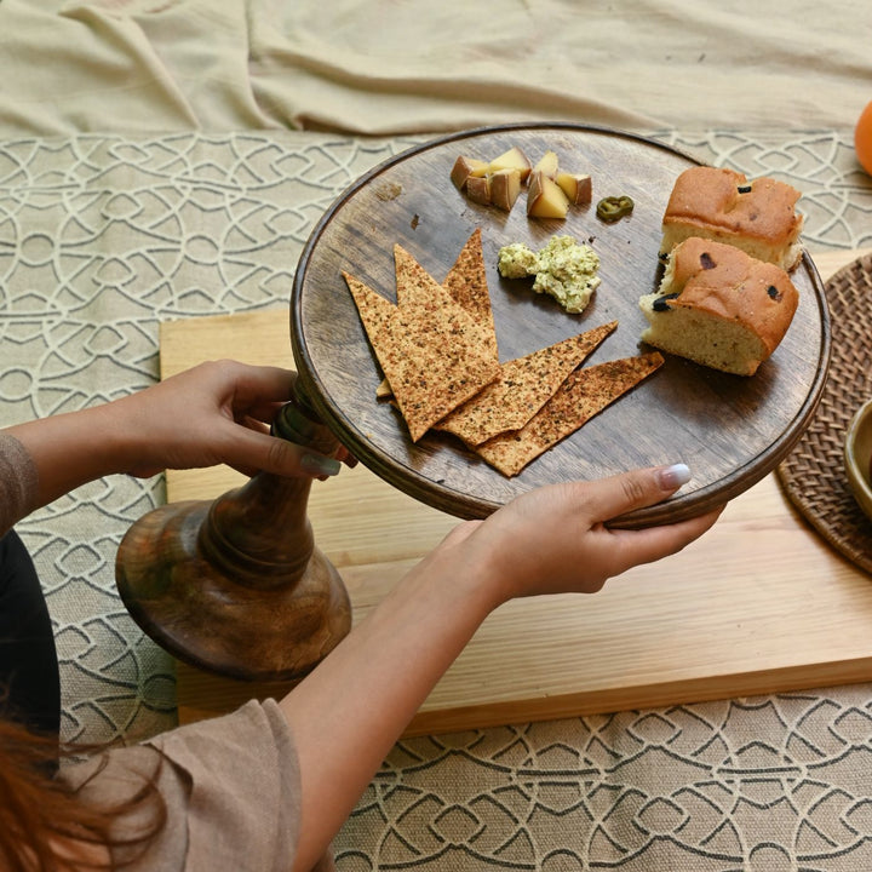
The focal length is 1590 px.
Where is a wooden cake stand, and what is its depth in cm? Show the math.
Pixel: (340, 377)
Endpoints: (122, 595), (805, 256)
Size in pixels = √((805 - 122)² + (595 - 256)²) = 763 px
Actual size ≈ 42.6 cm
Distance from the camera = focal length × actual size / size in pixels = 1590 × 42.6 / 763 = 88.8 cm
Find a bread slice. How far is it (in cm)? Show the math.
Pixel: (720, 307)
Endpoints: (641, 298), (792, 315)
Size in pixels = √((792 - 641)² + (315 - 298)²) = 152 px
Actual size ≈ 8.1 cm
Distance from the camera = focal length × actual size / size in pixels = 1590 × 8.1 / 152 = 84.7 cm
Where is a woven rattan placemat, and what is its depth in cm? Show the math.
Pixel: (833, 419)
Endpoints: (826, 538), (853, 262)
Size in pixels = √((853 - 826)² + (538 - 262)²) = 277 px
Actual size ≈ 18.8 cm
Distance from the camera = focal length × actual size / size in pixels = 1590 × 18.8 / 277 = 107.9 cm
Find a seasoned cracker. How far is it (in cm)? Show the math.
Pixel: (568, 409)
Endpoints: (488, 463), (655, 351)
Size in pixels = √((655 - 488)² + (463 - 351)²) = 201 px
Actual size ≈ 10.4 cm
Distance from the camera = focal length × actual size / size in pixels = 1590 × 10.4 / 201 = 82.3 cm
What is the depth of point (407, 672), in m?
0.76
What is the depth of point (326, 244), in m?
0.88
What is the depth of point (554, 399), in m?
0.83
